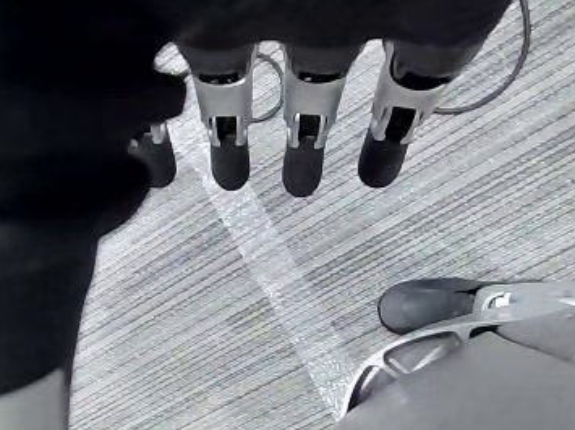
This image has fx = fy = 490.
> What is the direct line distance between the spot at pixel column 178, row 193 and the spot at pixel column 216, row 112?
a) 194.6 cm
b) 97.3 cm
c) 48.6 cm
c) 48.6 cm
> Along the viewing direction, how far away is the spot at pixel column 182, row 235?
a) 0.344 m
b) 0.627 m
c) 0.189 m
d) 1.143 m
b) 0.627 m
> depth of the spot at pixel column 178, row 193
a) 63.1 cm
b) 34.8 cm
a) 63.1 cm
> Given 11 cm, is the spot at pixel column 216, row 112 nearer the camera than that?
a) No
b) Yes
a) No
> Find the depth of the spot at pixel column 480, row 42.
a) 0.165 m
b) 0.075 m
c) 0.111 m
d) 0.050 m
c) 0.111 m
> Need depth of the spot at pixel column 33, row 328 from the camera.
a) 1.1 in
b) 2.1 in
b) 2.1 in
